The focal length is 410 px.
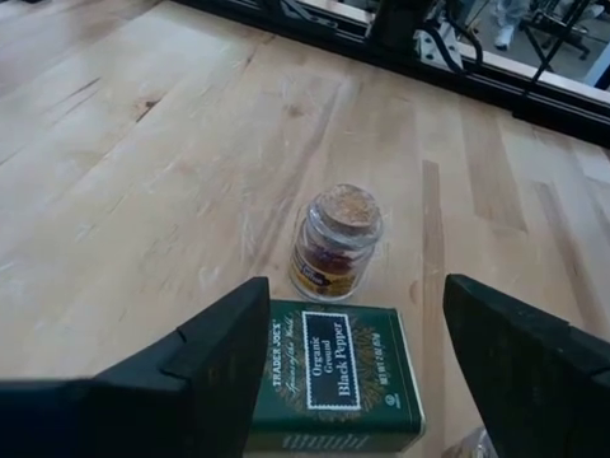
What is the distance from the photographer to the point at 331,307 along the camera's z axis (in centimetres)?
18.8

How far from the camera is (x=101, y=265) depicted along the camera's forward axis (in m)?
0.214

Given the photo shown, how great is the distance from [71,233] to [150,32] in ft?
0.870

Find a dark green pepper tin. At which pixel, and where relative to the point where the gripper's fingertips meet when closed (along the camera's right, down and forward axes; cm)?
[338, 375], offset (0.0, 4.1, 5.6)

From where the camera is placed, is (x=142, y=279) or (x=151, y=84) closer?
(x=142, y=279)

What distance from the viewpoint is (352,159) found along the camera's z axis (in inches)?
12.94

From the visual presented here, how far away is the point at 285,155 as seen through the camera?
0.313 m

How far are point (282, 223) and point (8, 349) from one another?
0.151 meters

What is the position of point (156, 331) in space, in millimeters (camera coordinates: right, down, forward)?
(-70, 48, 196)

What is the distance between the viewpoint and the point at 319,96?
15.27 inches

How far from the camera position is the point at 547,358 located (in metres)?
0.064

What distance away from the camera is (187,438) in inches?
2.34

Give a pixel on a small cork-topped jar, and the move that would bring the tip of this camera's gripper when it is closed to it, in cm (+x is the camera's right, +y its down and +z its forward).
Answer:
[338, 242], offset (0.2, -1.1, 8.8)

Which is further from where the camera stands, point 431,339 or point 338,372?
point 431,339

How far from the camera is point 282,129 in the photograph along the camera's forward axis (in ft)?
1.106

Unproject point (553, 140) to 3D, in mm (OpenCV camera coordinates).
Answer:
(270, -96, 435)

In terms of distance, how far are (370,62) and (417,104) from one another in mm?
83

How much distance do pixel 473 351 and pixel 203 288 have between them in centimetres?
15.8

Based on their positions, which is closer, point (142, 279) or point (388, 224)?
point (142, 279)
